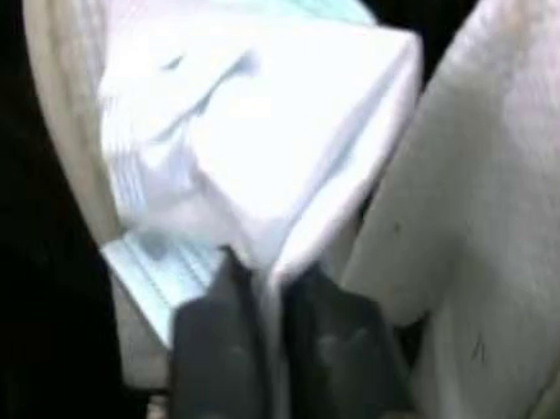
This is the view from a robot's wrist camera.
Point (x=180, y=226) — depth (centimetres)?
14.5 cm
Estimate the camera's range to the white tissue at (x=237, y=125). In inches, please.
5.4 in
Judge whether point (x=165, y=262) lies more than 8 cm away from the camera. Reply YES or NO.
YES
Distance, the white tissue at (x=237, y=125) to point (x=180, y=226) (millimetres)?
23 mm
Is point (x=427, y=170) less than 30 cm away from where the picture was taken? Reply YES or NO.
YES
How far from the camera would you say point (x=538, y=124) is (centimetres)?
12.6 cm
